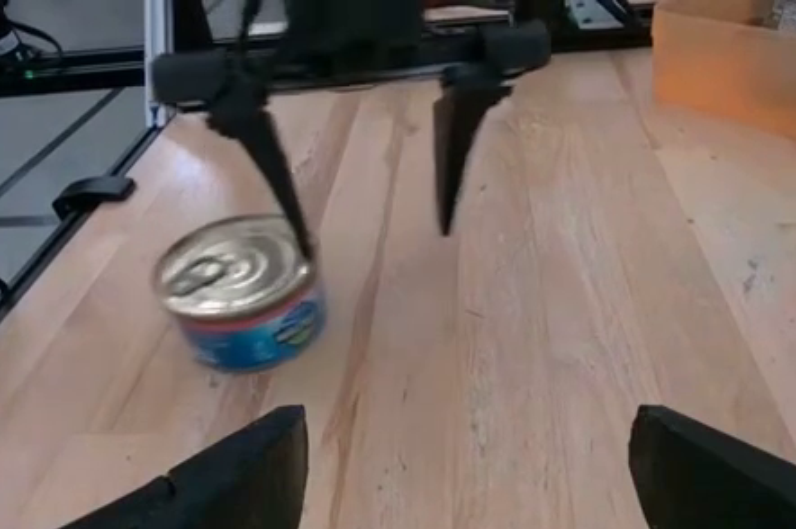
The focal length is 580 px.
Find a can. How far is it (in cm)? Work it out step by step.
Location: (236, 279)
Edge pixels: (182, 332), (301, 257)
Size in pixels = √((301 - 182)² + (332 - 257)²) = 141 px
Real size ≈ 6.8 cm
Depth = focal length × real size / size in pixels = 580 × 6.8 / 141 = 28.0 cm
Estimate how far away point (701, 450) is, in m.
0.083
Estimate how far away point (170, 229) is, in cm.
40.7
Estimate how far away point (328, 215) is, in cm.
39.9
